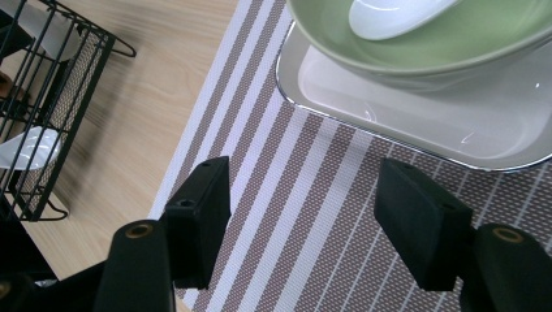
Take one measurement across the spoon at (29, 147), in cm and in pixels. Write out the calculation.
Actual size ≈ 3.7 cm
Edge pixels: (29, 130), (29, 168)
Size in pixels = 168 - 130 = 38 px
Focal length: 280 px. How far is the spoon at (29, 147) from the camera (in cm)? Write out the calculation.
Depth = focal length * actual size / size in pixels = 280 * 3.7 / 38 = 27.3 cm
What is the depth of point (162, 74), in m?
0.27
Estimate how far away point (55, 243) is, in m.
0.32
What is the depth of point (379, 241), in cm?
15.5
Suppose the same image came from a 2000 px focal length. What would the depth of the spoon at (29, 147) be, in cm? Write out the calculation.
Depth = focal length * actual size / size in pixels = 2000 * 3.7 / 38 = 194.7 cm
